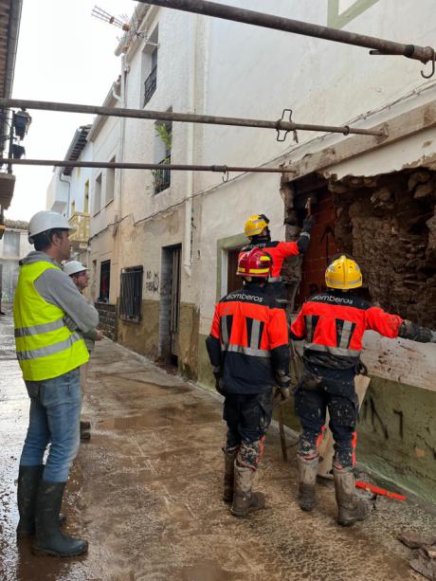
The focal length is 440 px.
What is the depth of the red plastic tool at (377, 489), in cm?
322.2
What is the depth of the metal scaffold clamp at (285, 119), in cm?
331.4
